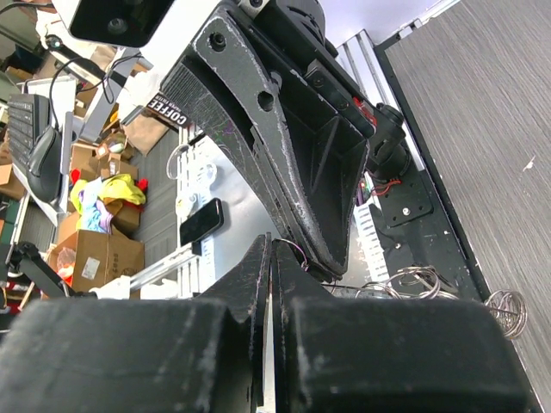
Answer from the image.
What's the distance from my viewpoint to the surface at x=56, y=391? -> about 2.9 cm
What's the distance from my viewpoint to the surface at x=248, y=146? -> about 15.8 cm
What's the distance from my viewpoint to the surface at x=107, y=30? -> about 15.4 cm
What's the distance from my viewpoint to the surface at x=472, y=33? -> about 52.2 cm
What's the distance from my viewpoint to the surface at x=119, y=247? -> about 227.7 cm
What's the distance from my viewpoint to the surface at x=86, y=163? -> about 296.2 cm
